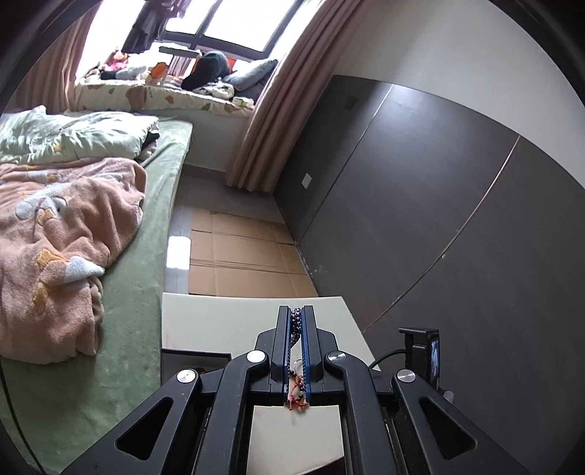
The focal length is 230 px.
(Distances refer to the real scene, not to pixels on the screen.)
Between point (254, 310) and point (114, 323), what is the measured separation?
0.28m

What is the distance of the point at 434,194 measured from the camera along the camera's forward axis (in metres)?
0.70

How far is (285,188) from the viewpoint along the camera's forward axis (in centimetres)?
174.4

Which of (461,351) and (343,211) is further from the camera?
(343,211)

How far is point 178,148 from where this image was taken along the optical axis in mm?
875

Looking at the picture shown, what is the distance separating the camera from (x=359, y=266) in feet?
3.31

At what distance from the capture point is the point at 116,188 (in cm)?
38.5

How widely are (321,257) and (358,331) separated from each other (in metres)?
0.76

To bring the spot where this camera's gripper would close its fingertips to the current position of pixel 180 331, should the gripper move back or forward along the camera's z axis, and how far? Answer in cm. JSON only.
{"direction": "forward", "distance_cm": 20.2}

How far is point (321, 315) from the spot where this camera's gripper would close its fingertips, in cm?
40.2

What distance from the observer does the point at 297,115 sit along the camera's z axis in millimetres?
1414

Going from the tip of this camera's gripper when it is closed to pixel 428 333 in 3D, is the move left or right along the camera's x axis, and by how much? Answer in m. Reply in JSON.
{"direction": "right", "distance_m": 0.142}

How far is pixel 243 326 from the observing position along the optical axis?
404 mm

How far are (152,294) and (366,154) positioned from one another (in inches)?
42.95

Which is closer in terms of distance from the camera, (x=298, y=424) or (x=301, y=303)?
(x=298, y=424)

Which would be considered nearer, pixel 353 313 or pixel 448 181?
pixel 448 181

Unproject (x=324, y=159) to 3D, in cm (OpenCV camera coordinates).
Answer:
(19.3, -60.1, 132.9)

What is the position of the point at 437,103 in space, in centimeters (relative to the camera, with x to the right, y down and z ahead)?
(61.3, -64.5, 65.5)

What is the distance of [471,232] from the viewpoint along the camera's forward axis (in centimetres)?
57.3

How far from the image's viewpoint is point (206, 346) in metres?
0.34

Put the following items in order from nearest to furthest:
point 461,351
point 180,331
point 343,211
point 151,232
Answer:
point 180,331, point 151,232, point 461,351, point 343,211

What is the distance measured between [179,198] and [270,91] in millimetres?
942

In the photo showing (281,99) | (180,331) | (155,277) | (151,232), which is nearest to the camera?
(180,331)

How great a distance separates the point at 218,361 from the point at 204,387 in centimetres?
26.4

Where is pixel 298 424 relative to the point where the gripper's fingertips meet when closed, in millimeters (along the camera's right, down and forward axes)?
(8, 248, 164)

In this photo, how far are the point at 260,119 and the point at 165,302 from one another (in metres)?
1.41

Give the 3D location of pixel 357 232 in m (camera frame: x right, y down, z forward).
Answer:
(0.299, -0.101, 1.044)
